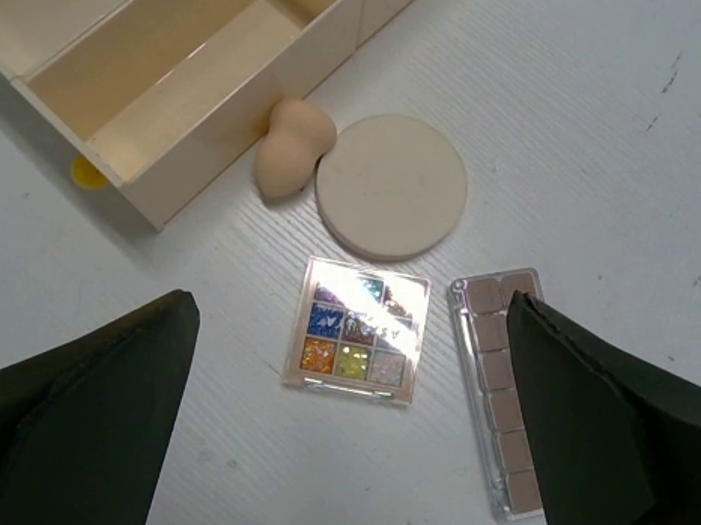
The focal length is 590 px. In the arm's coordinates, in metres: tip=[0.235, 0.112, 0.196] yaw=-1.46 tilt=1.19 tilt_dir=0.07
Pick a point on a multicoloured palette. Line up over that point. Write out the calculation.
Multicoloured palette: pixel (361, 322)
Where the gripper would land: (327, 369)
Offset right in the picture ≈ 0.018 m
Offset up in the picture ≈ 0.025 m
Picture right, in the arm's axes = (cos(yaw), sin(yaw)) = (cos(-1.46), sin(-1.46)) = (0.111, -0.994)
Picture up, in the arm's axes = (-sin(yaw), cos(yaw)) = (0.994, 0.111)
Move = offset right × picture right + offset up × picture up = 0.018 × (0.111, -0.994) + 0.025 × (0.994, 0.111) = (0.027, -0.015) m
New position = tip + move = (0.235, 0.112) + (0.027, -0.015) = (0.262, 0.097) m
Distance to move = √(0.027² + (-0.015)²) = 0.031 m
Lined up to begin with (within 0.02 m)? 0.031 ≥ 0.02, so no
